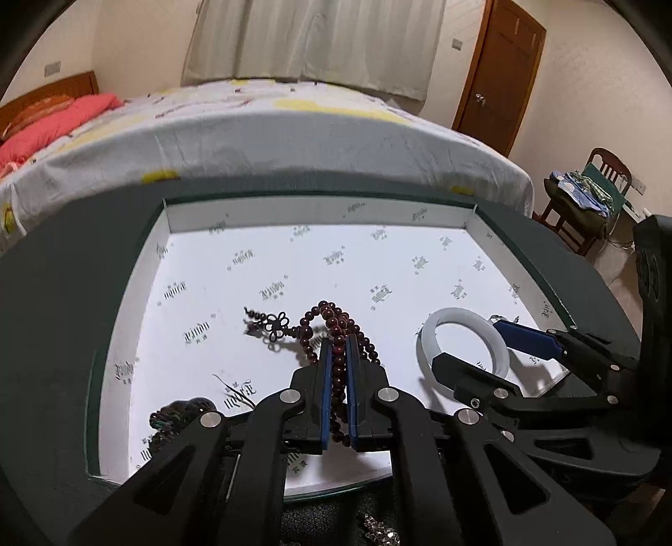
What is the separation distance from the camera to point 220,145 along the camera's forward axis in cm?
33.2

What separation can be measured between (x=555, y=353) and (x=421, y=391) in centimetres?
9.9

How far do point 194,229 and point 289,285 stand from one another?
0.109 meters

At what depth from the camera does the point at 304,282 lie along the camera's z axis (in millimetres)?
182

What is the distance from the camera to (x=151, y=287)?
152 mm

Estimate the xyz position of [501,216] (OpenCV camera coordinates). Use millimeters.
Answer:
(306, -121, 406)

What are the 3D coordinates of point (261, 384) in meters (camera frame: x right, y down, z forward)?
(-0.041, 0.055, 0.125)

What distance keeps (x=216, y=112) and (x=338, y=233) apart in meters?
0.327

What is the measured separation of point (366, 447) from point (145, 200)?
1.199ft

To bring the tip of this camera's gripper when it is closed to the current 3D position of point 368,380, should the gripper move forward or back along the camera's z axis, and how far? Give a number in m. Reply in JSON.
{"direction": "back", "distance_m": 0.046}

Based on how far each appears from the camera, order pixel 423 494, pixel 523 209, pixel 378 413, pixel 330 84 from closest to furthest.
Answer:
pixel 423 494 < pixel 378 413 < pixel 523 209 < pixel 330 84

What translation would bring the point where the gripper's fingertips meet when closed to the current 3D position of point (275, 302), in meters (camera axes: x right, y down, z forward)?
(-0.042, -0.021, 0.035)

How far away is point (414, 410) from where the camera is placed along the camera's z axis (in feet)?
0.218

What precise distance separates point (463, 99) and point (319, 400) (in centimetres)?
232.9

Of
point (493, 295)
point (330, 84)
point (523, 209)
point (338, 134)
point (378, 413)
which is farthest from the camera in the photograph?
point (330, 84)

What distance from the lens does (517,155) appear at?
189.6 centimetres

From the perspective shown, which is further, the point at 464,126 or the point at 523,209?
the point at 464,126

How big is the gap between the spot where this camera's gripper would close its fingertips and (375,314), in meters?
0.050

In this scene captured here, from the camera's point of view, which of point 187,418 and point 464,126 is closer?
point 187,418

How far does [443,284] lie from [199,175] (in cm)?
37.7

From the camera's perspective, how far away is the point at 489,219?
0.247 m

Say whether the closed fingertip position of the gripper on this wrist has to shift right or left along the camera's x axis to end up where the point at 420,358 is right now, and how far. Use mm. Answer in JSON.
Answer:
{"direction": "right", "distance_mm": 51}

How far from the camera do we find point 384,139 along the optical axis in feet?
1.265

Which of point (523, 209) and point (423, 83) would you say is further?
point (423, 83)

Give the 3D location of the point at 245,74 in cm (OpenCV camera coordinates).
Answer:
(-58.6, -128.1, 113.3)

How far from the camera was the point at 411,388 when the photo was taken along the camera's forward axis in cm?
13.7

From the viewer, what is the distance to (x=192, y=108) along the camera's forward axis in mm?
402
